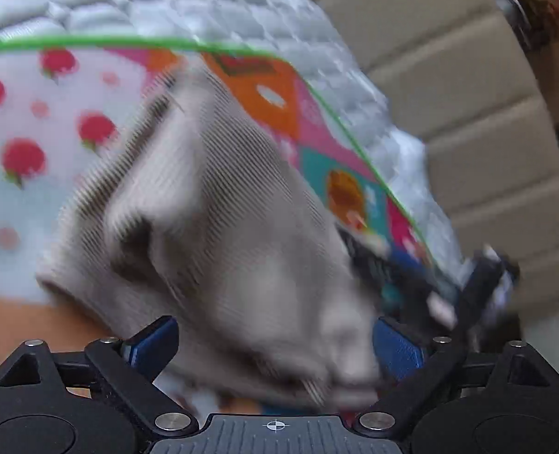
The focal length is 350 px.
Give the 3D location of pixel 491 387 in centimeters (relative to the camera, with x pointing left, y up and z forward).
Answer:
(-5.1, -3.8, 6.5)

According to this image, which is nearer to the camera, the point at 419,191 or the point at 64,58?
the point at 64,58

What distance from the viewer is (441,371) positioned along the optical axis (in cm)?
7.8

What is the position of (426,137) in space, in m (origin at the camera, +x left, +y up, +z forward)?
(-0.307, 0.188, 0.666)

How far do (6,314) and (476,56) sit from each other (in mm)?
759

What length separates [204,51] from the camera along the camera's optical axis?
309 millimetres

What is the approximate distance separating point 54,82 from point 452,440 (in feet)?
0.887

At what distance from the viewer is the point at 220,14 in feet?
1.173

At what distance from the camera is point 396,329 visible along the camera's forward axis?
12.4cm

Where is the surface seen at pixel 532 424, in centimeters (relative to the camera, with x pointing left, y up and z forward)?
(-5.2, -4.0, 4.8)

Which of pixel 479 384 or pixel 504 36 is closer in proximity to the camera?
pixel 479 384

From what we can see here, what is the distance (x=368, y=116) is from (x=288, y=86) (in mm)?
234

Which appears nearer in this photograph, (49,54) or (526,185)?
(49,54)

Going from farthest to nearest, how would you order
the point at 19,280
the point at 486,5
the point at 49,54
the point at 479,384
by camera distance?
the point at 486,5 → the point at 49,54 → the point at 19,280 → the point at 479,384

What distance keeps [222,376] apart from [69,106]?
207mm

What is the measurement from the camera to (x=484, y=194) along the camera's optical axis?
0.671 metres

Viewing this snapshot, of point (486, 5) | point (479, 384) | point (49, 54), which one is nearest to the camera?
point (479, 384)

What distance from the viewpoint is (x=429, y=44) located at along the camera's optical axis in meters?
0.561

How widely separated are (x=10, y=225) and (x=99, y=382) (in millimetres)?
132

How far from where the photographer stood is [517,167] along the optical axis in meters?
0.608

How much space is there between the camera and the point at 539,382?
0.221ft

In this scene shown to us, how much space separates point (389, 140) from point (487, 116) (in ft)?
0.743

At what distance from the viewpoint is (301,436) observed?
57 mm
